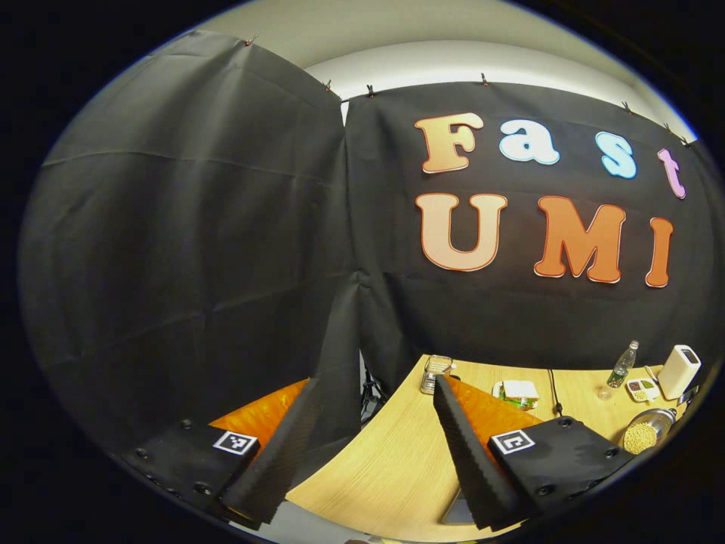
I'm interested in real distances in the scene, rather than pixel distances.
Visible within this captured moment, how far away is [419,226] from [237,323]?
72.6 centimetres

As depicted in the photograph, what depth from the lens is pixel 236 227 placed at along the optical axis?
50.6 centimetres

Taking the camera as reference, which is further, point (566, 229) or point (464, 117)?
point (464, 117)

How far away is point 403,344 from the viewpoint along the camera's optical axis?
1.06m

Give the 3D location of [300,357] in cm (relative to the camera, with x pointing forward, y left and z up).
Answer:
(69.9, 19.6, -30.2)

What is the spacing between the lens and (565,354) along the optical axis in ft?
1.96

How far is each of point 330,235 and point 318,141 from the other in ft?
1.38

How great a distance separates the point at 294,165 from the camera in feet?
2.23

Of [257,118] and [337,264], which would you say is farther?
[337,264]

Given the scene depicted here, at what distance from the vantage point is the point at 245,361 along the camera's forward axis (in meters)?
0.52

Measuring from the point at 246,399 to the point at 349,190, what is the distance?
37.65 inches

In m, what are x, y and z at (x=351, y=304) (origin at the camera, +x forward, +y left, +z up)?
(0.941, 0.044, -0.143)

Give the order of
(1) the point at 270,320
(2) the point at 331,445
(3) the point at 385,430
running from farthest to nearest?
1. (2) the point at 331,445
2. (1) the point at 270,320
3. (3) the point at 385,430

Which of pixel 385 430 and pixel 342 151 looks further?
pixel 342 151

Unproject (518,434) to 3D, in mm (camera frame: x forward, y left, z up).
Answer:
(57, -59, -71)

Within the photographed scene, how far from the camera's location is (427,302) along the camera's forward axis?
904 mm

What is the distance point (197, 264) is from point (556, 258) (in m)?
1.00

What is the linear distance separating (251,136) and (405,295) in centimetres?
84.1

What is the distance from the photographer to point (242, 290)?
525mm

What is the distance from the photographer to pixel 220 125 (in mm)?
412

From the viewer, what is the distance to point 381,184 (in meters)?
0.97

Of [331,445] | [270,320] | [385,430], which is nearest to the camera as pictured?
[385,430]

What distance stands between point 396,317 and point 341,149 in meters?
0.88
